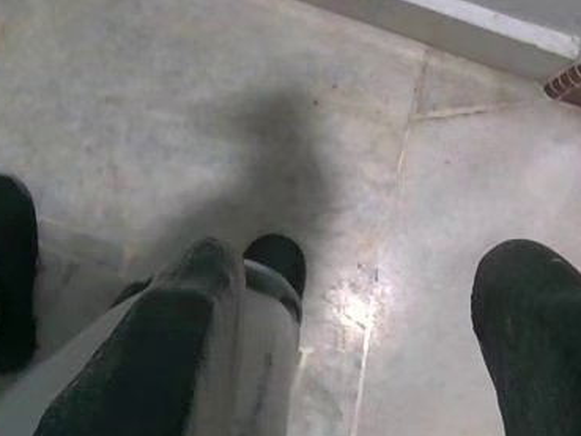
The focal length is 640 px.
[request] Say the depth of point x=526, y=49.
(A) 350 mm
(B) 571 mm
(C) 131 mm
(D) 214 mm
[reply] (B) 571 mm
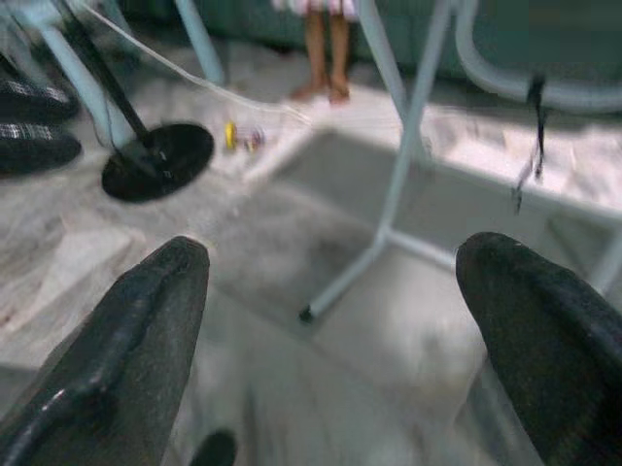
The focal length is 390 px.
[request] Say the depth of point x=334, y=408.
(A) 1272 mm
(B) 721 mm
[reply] (B) 721 mm
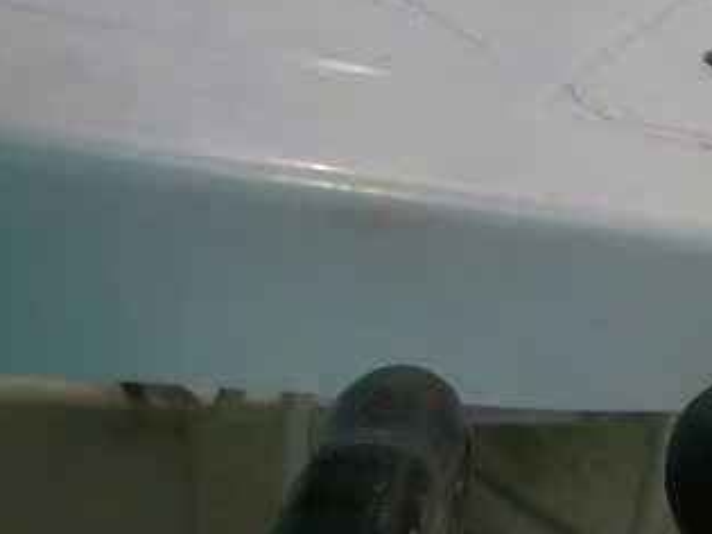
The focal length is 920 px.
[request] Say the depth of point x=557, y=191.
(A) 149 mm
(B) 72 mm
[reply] (A) 149 mm
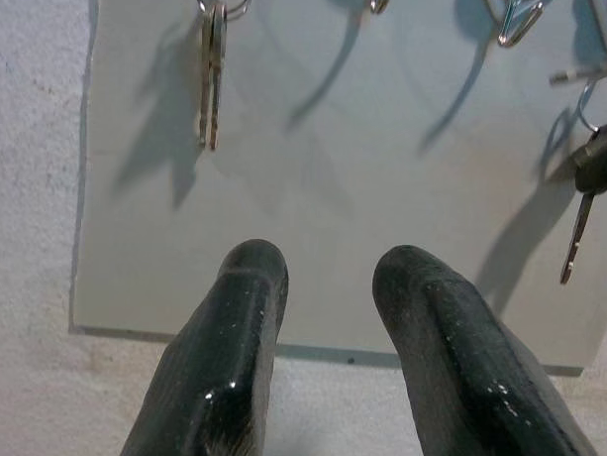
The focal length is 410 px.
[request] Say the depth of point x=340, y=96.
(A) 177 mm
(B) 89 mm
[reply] (A) 177 mm
